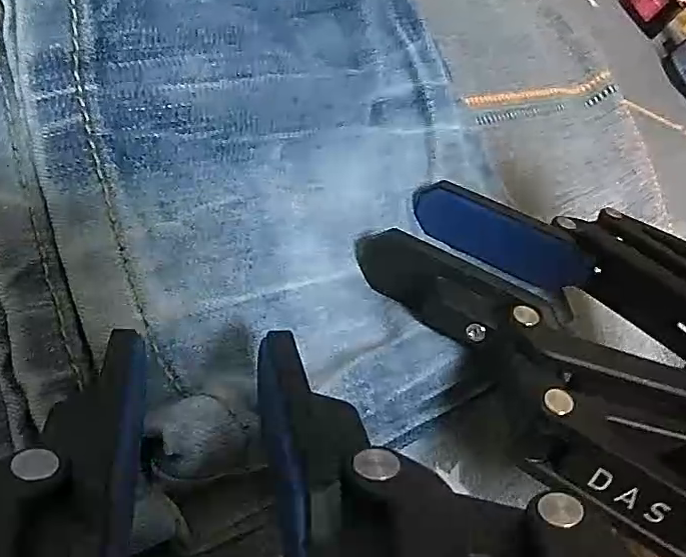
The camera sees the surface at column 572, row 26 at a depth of 38.1 cm.
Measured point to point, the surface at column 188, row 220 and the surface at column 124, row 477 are 7.4 cm apart.
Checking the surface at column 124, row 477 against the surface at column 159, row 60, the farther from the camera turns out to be the surface at column 159, row 60.
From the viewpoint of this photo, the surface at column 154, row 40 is 15.0 cm away.
